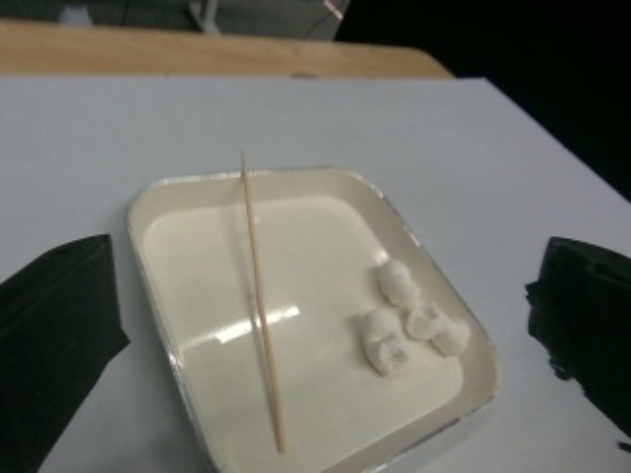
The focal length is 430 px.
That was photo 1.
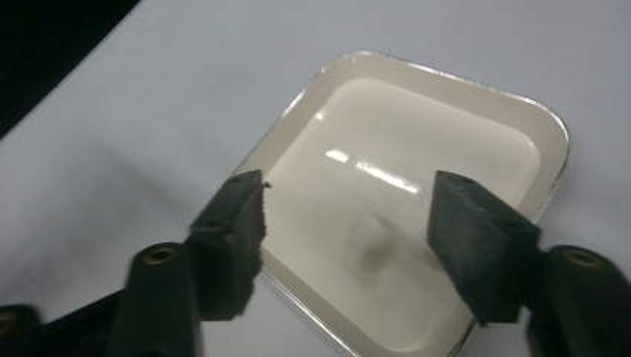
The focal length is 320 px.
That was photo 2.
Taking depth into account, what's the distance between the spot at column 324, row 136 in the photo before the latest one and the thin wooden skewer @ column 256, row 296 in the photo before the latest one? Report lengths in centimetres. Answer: 15.7
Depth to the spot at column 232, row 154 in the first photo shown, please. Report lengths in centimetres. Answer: 26.7
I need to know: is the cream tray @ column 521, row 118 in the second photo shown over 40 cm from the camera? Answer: No
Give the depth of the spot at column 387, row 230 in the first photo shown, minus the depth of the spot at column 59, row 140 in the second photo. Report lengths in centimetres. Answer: -7.2
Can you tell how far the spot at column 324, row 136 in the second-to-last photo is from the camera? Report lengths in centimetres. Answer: 31.8
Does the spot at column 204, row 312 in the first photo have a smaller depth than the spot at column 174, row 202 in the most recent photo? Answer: Yes
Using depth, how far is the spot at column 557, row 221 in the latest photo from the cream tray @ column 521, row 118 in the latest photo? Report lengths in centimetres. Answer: 5.5
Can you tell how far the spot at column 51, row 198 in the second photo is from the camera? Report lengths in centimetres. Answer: 29.1
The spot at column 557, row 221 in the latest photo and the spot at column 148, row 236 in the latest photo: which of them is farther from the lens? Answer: spot at column 148, row 236 in the latest photo
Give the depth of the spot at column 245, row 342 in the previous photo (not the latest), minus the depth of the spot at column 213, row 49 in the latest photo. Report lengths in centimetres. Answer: -12.5
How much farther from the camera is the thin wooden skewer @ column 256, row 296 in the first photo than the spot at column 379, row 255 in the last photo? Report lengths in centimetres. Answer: 3.1
